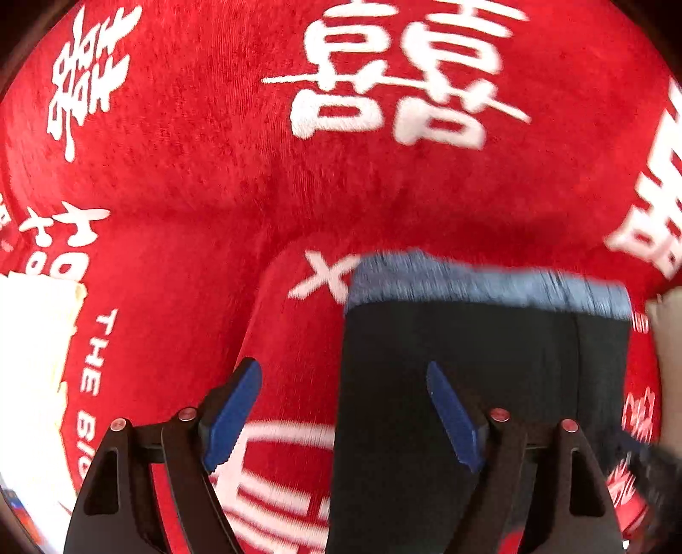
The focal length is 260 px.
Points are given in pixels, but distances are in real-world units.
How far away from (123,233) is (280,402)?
0.299 meters

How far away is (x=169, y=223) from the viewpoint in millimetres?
254

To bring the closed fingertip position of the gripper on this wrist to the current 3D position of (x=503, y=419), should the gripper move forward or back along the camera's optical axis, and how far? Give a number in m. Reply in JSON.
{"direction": "back", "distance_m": 0.064}

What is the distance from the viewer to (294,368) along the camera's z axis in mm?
209

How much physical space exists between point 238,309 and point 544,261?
0.339 meters

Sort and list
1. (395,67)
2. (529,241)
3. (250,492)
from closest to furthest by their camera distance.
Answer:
1. (395,67)
2. (250,492)
3. (529,241)

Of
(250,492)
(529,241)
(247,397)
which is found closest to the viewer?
(247,397)

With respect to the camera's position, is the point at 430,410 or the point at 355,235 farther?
the point at 355,235

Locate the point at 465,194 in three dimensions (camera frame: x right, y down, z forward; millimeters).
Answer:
(103, -80, 193)

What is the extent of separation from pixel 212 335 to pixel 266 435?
0.345ft

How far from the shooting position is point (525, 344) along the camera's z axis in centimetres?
13.7

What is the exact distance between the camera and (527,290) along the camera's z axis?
0.479 ft

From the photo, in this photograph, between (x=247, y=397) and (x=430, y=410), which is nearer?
(x=247, y=397)

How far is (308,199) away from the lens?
0.222 metres

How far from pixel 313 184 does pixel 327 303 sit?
104 millimetres

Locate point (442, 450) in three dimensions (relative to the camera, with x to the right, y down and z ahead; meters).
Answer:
(0.054, 0.086, 0.115)

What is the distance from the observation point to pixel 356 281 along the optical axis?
17.0 centimetres

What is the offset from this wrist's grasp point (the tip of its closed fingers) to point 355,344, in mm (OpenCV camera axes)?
(8, -3, 23)

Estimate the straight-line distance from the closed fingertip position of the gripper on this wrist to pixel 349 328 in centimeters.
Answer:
3.1

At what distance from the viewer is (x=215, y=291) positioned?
0.790 feet

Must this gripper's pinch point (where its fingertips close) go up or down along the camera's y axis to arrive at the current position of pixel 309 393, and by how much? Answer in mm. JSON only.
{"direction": "down", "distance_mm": 47}

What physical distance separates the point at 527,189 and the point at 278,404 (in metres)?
0.276

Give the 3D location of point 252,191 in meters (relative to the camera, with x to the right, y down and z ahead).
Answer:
(-0.081, -0.090, 0.217)

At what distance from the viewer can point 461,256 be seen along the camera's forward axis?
0.244 meters

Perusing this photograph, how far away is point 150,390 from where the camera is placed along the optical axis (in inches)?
7.35

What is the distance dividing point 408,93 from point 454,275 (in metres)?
0.125
